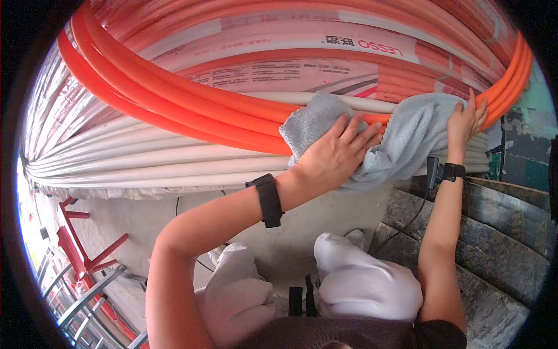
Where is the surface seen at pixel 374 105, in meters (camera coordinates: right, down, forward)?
(0.152, -0.137, 0.283)

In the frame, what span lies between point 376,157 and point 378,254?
1.365 ft

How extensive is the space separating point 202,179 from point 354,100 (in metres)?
0.329

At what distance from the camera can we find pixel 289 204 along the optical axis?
236 mm

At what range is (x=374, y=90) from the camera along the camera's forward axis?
287 millimetres

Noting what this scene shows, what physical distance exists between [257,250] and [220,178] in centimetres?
28.5

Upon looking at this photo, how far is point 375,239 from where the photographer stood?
53.3 cm

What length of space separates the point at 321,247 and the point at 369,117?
0.327 meters

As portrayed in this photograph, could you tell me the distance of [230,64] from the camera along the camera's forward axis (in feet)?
0.815

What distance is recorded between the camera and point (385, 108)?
0.284 metres

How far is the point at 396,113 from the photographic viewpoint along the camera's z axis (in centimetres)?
27.7

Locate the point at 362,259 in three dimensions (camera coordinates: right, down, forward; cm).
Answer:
(11.9, 13.1, 26.3)

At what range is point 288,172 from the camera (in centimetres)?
23.5

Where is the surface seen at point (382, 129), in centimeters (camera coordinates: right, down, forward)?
(15.9, -8.9, 27.4)

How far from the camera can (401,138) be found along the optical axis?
0.258 metres

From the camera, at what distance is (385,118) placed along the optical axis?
278 mm
